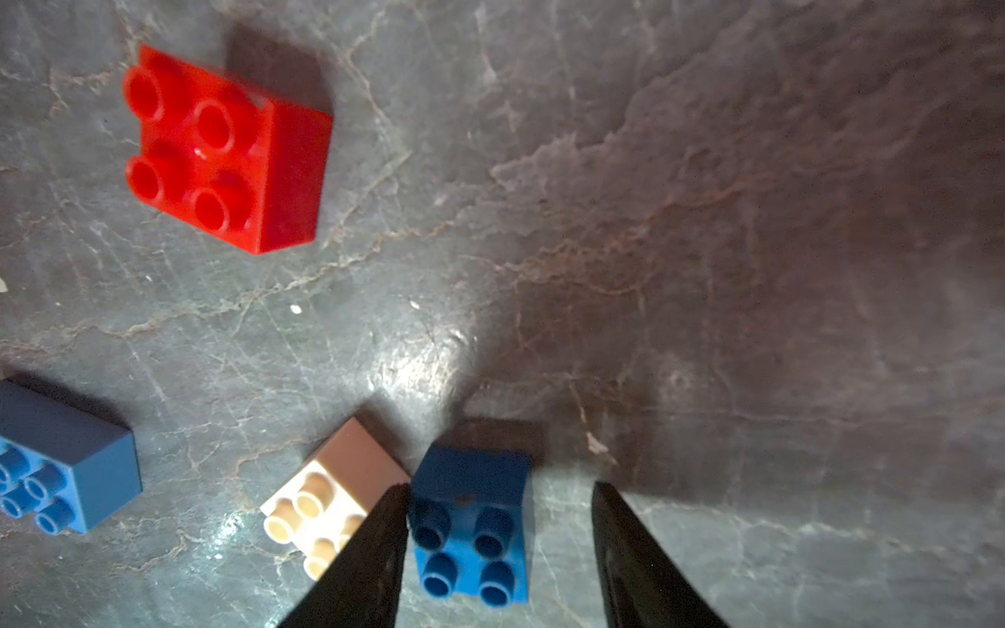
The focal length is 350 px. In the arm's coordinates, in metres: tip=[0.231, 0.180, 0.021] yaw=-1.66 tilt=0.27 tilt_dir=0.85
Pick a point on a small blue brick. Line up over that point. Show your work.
Small blue brick: pixel (471, 510)
Where the gripper would land: (498, 509)
Offset right in the picture ≈ -0.006 m
Offset up in the picture ≈ 0.002 m
Picture right, in the arm's axes = (cos(yaw), sin(yaw)) = (cos(-1.66), sin(-1.66)) = (-0.089, -0.996)
Picture up, in the arm's axes = (-sin(yaw), cos(yaw)) = (0.996, -0.089)
Move = offset right * picture right + offset up * picture up = -0.006 * (-0.089, -0.996) + 0.002 * (0.996, -0.089) = (0.003, 0.006) m
Goal = tip + move = (0.231, 0.180) + (0.003, 0.006) = (0.234, 0.186) m
Length of the move = sqrt(0.003^2 + 0.006^2) = 0.007 m
Lined up already (within 0.02 m)? 0.007 < 0.02, so yes
